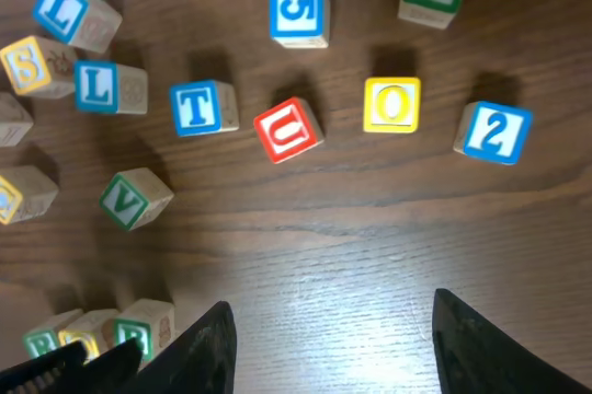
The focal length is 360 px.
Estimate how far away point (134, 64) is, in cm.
24.7
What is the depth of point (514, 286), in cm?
23.7
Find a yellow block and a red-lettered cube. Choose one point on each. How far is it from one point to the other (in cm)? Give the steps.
Yellow block: pixel (394, 93), depth ≈ 19.6 cm
Red-lettered cube: pixel (288, 130), depth ≈ 20.9 cm
Difference in the image plane ≈ 6.2 cm
Depth difference = 20.9 - 19.6 = 1.3 cm
Straight-line distance = √(difference in the image plane² + depth difference²) = √(6.2² + 1.3²) = 6.3 cm
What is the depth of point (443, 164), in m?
0.229
